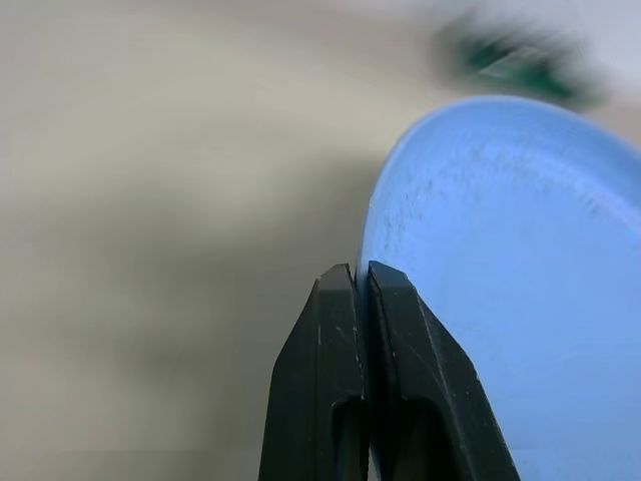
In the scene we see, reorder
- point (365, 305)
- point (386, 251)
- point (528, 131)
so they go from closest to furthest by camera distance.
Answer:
point (365, 305), point (386, 251), point (528, 131)

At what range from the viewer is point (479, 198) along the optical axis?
152 mm

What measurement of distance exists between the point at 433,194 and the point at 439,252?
2.2 cm

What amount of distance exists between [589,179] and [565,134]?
0.090 ft

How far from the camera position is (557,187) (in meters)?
0.174

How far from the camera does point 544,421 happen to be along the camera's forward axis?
4.42 inches

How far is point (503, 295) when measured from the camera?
0.441 feet

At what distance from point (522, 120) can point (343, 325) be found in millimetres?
139

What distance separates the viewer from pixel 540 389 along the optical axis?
0.118 meters

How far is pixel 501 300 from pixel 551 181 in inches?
2.90

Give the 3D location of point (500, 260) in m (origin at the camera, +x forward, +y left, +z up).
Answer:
(0.143, -0.065, -0.007)

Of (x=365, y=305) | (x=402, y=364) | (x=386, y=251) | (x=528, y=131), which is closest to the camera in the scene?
(x=402, y=364)

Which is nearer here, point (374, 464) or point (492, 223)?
point (374, 464)

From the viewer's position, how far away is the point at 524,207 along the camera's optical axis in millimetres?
162

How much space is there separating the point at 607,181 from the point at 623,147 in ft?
0.055

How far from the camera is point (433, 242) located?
0.134 meters

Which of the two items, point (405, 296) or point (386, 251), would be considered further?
point (386, 251)

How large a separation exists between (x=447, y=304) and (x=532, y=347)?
3.2 cm

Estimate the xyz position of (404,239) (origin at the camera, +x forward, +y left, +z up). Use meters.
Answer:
(0.128, -0.027, 0.000)

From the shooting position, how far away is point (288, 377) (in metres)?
0.063

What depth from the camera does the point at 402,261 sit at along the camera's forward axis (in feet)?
0.405

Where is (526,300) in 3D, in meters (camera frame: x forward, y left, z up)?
(0.137, -0.072, -0.021)

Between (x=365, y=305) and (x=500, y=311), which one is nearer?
(x=365, y=305)
